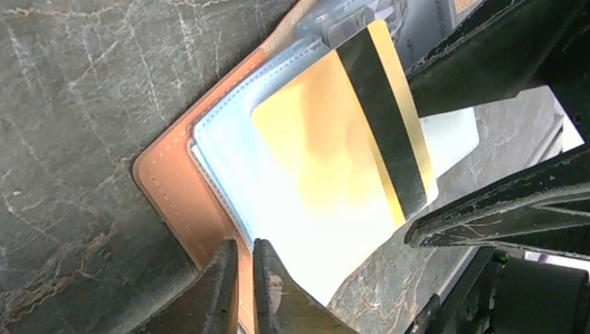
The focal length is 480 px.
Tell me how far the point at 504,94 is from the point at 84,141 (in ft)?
0.51

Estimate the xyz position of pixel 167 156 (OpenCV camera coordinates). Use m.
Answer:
(-0.035, -0.003, 0.128)

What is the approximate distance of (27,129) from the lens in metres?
0.10

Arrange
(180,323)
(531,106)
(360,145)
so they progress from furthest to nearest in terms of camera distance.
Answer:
(531,106)
(360,145)
(180,323)

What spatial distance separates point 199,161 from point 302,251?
0.183 feet

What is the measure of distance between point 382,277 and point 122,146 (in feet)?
0.55

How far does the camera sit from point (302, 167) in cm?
16.1

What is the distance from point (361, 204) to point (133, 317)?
0.09m

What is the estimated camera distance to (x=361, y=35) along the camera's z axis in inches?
6.25

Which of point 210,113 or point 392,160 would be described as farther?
point 392,160

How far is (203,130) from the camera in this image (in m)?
0.14

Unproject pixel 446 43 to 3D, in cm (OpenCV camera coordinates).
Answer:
(5.1, -4.2, 17.3)

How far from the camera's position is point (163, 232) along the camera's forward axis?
134 millimetres

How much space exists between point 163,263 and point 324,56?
80 millimetres

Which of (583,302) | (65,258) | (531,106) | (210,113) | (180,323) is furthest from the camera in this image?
(531,106)

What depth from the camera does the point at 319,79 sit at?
15.5cm

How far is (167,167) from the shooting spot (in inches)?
5.05

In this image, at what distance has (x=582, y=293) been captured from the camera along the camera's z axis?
1.078ft

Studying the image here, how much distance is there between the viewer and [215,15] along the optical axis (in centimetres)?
14.4

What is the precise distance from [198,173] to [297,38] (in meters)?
0.06

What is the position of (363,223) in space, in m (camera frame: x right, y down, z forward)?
(0.026, 0.022, 0.188)

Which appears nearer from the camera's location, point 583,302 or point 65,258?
point 65,258

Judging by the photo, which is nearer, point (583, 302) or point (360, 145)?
point (360, 145)
